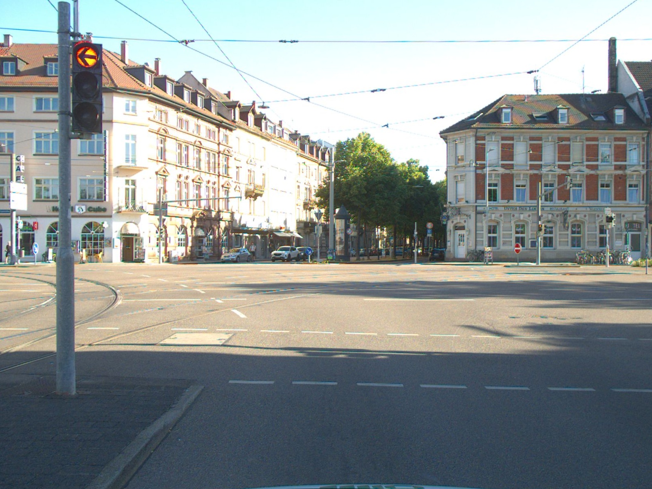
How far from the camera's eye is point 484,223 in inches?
2267

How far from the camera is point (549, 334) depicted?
11.1 meters

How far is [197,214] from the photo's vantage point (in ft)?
222

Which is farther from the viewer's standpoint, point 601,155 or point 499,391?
point 601,155

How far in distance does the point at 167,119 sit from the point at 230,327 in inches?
2159

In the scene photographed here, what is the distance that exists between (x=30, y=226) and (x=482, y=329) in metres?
54.1

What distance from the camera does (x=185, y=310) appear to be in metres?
13.6

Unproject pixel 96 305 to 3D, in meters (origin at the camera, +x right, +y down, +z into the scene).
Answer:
(-5.12, 1.29, 14.77)

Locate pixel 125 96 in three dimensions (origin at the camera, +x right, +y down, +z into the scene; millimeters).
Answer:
(-17525, -12340, 57869)

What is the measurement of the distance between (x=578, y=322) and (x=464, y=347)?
14.4ft

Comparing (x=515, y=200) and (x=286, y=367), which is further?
(x=515, y=200)

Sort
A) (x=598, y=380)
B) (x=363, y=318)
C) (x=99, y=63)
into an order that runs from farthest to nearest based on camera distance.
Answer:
(x=363, y=318)
(x=598, y=380)
(x=99, y=63)

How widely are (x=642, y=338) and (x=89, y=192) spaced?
177 ft

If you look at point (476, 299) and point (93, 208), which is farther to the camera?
point (93, 208)

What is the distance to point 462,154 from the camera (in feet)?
192

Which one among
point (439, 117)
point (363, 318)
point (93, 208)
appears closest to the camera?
point (363, 318)

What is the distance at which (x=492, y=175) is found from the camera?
57.6 meters

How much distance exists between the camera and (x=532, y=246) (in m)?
57.6

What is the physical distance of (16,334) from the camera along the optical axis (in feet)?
33.5

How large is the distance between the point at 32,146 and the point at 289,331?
53.8 m

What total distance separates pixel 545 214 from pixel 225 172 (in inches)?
1406

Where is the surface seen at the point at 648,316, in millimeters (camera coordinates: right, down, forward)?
(6742, 1440, 13645)

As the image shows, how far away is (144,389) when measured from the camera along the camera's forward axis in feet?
21.4
